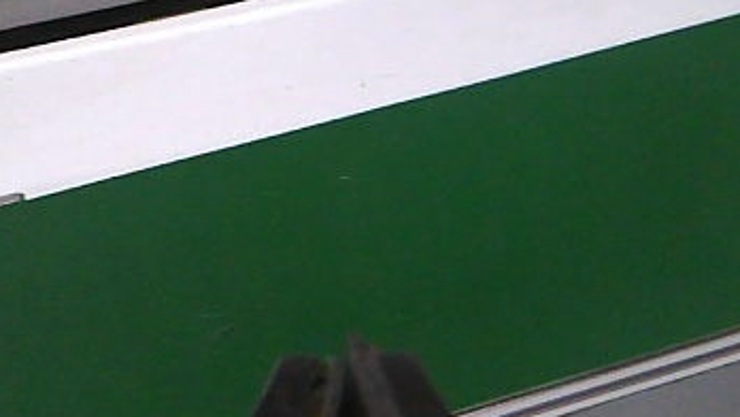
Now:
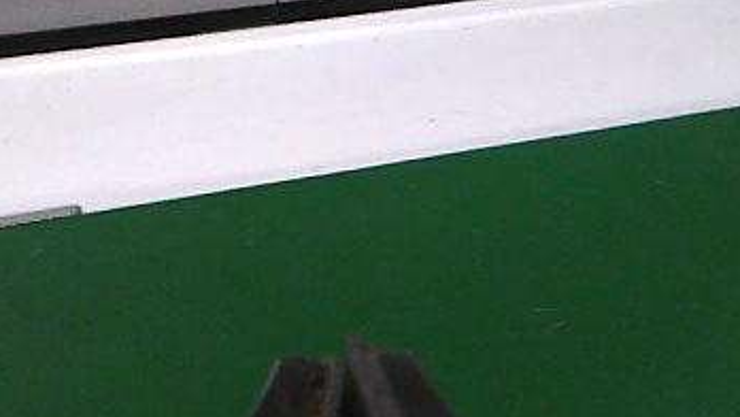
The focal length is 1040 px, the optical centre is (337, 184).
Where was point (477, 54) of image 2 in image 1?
[404, 18]
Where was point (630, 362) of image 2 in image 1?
[559, 286]
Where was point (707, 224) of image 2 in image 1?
[623, 153]
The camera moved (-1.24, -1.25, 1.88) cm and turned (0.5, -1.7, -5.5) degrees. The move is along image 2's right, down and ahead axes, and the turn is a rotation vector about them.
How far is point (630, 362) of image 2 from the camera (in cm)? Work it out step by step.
Match in image 1: (559, 286)
Lens distortion: small
Corrected for the turn = (559, 286) rotated by (-0.5, 1.7, 5.5) degrees = (580, 318)
Parallax in x = 580 − 630 = -50 px
Pixels from centre = 580 − 337 = 243 px
Depth = (focal length × move right − pixels from centre × move ahead) / parallax = (1040 × (-1.24) − 243 × 1.88) / (-50) = (-1289.6 − 456.84) / (-50) = -1746.44 / (-50) = 34.9 cm
